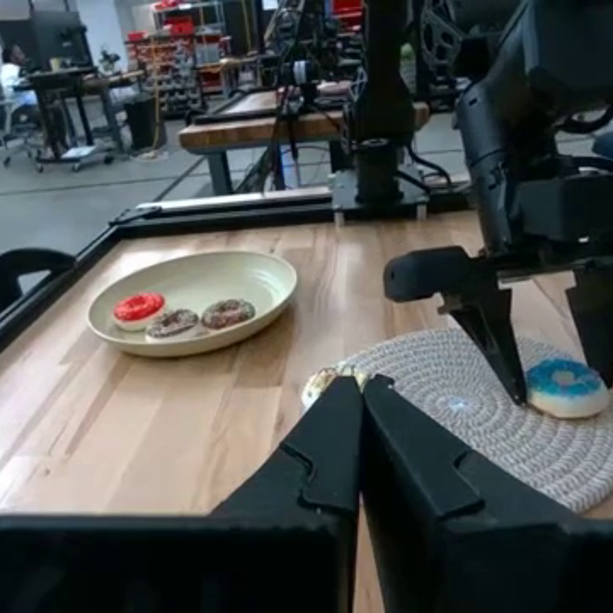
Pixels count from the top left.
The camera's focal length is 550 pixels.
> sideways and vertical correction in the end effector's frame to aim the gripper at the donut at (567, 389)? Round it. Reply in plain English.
In the gripper's frame, pointing the fingers straight at the donut at (567, 389) calls for a shift of 15 centimeters to the right and 11 centimeters down.
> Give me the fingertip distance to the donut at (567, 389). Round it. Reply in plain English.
Straight-line range from the fingertips to the donut at (567, 389): 28 centimeters.
